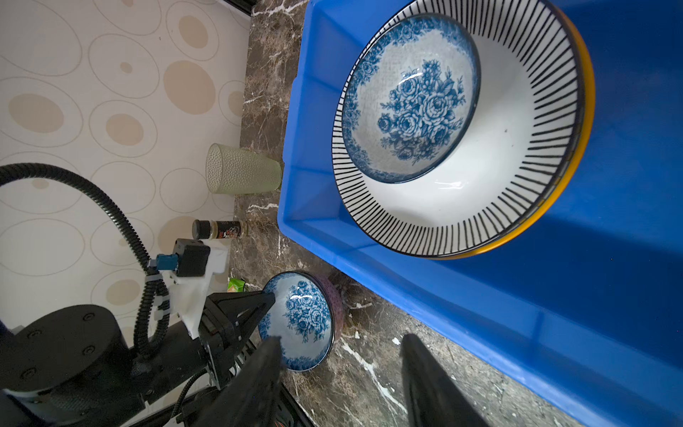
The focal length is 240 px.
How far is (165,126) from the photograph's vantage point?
536 millimetres

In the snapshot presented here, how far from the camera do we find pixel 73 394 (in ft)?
0.527

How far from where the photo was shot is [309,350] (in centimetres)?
33.3

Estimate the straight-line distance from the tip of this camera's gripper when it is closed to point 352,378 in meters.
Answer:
0.301

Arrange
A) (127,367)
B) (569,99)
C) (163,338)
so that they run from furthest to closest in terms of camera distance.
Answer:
(163,338)
(127,367)
(569,99)

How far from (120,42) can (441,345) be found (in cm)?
72.2

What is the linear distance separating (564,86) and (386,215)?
155 millimetres

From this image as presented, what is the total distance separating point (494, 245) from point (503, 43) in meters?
0.138

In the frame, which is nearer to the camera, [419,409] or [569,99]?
[419,409]

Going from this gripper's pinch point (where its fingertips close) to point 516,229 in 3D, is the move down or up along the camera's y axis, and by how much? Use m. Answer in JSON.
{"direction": "up", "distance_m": 0.039}

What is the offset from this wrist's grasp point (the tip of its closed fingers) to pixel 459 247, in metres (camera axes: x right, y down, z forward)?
(0.091, -0.025, 0.088)

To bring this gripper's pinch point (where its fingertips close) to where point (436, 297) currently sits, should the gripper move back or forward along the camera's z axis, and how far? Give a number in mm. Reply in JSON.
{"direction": "forward", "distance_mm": 84}

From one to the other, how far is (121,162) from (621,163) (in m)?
0.732

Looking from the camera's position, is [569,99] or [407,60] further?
[407,60]

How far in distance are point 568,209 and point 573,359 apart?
100mm

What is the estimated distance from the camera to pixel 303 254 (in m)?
0.419

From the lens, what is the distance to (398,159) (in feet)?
0.732

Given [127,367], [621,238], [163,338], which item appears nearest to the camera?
[621,238]

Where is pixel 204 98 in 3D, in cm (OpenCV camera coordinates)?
(-33.2, -25.6, 57.6)

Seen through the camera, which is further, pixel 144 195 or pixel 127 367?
pixel 144 195

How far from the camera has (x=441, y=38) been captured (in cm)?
17.3

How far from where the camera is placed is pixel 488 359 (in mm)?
137

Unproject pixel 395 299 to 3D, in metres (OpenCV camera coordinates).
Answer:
(0.040, 0.062, 0.179)

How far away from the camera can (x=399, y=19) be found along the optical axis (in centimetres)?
20.9

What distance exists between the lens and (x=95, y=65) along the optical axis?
0.444 metres

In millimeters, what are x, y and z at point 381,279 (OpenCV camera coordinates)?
(32, 51, 190)

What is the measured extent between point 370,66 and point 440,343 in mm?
267
